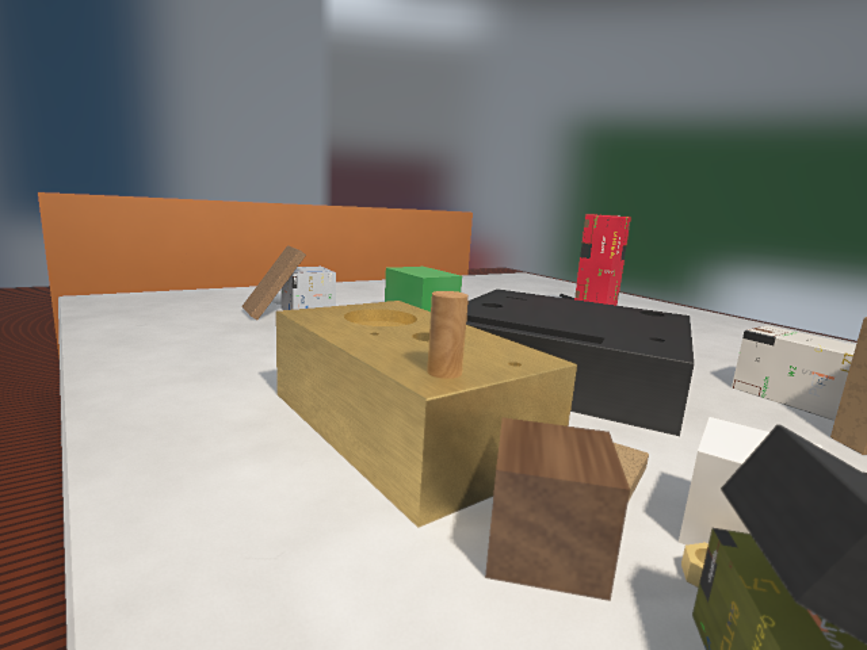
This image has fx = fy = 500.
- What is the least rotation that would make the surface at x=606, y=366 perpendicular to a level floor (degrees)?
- 0°.
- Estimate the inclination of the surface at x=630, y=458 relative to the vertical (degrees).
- 90°.
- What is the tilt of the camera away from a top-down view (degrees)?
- 76°.
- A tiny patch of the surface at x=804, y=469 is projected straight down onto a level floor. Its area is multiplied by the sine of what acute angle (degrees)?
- 25°.
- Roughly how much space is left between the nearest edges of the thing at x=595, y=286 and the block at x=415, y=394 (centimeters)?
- 27.0 cm.
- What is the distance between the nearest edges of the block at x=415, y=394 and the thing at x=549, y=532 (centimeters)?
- 0.6 cm.
